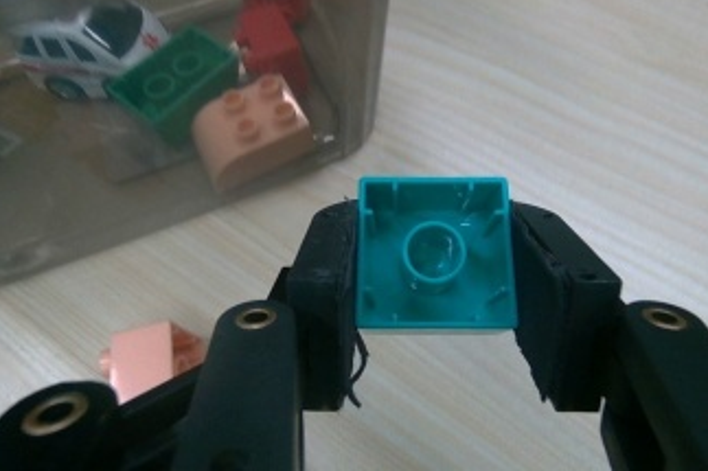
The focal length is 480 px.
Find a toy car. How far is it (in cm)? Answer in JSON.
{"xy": [80, 49], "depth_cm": 20.4}
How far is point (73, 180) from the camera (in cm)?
21.2
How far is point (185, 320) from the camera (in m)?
0.187
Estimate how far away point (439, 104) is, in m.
0.236
